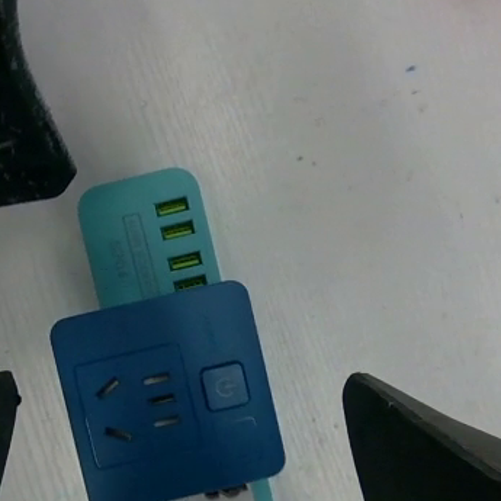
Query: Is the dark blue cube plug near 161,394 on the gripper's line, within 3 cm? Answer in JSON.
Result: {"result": true}
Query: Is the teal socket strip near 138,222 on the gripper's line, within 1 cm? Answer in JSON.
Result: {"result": false}
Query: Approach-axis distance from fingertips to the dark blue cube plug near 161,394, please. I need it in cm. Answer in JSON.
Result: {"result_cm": 0.5}
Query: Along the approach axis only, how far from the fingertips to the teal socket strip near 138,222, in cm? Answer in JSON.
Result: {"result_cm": 8.7}
